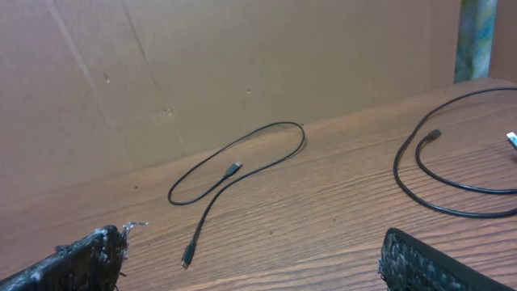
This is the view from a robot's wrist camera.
Is the small plug seen at (236,166) at a distance of less than 300 mm from the tips of the gripper fingers? (Y/N)
N
